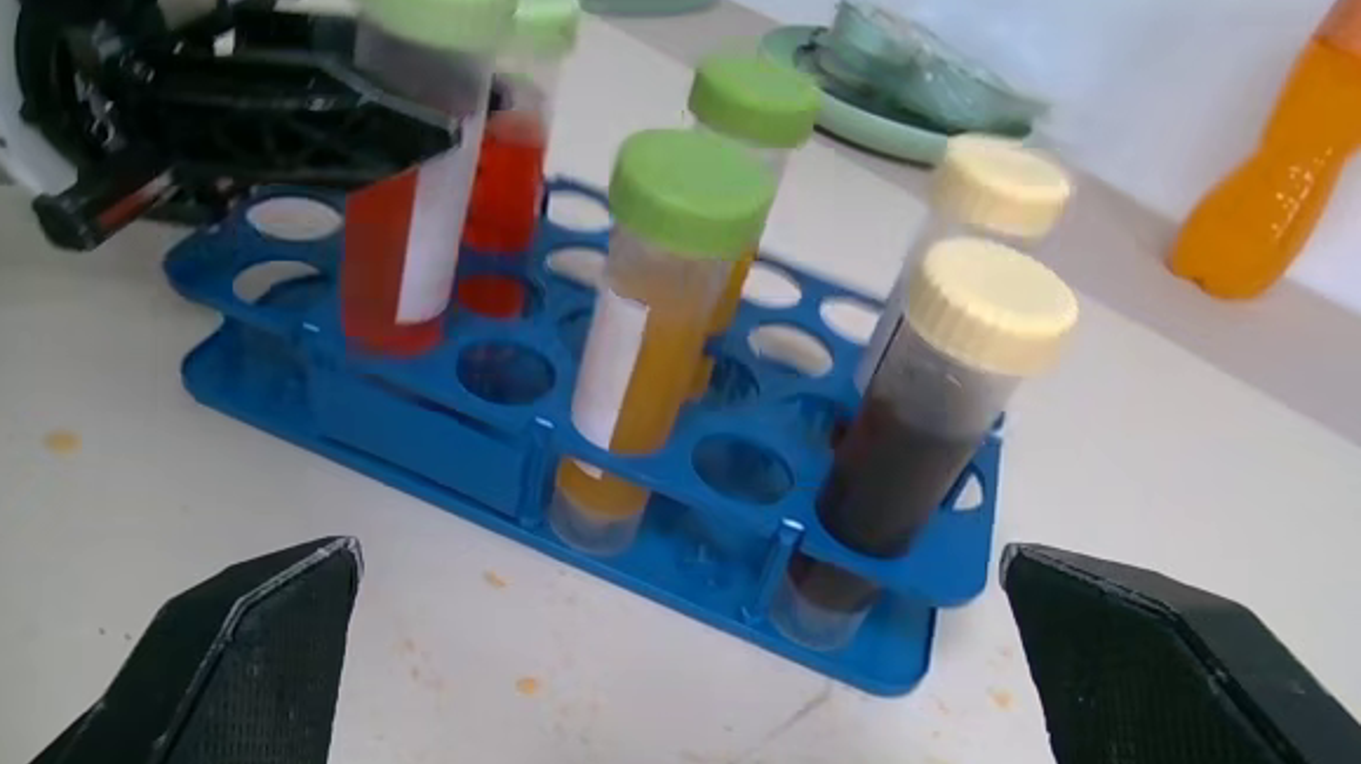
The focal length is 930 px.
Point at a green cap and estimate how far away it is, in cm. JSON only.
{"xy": [689, 193], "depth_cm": 19.6}
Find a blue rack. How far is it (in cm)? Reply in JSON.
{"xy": [464, 424], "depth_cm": 25.5}
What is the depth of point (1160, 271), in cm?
55.4
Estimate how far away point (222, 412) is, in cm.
29.0
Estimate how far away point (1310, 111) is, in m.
0.487
